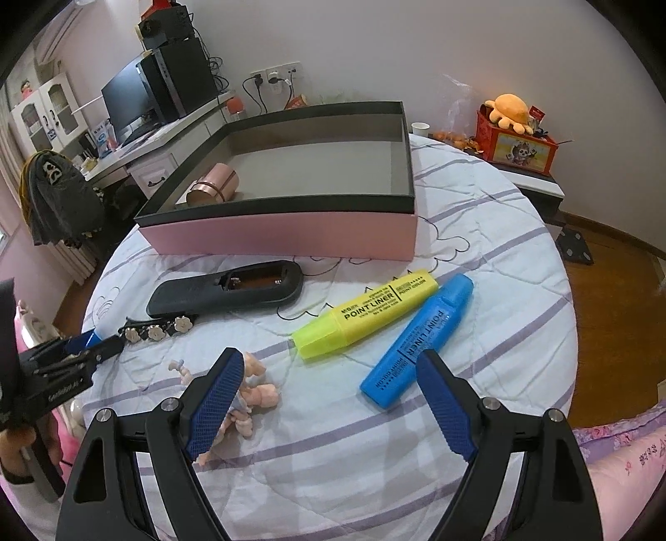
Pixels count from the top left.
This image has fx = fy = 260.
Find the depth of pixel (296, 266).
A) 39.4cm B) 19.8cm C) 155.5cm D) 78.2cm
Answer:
B)
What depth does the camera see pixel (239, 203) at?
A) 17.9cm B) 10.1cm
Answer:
A)
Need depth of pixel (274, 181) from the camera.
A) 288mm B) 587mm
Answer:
A)
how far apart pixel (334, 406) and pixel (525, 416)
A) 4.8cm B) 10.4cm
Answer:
B)
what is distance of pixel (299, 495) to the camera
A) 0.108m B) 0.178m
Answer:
A)
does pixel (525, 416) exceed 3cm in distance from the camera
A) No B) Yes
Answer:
B)
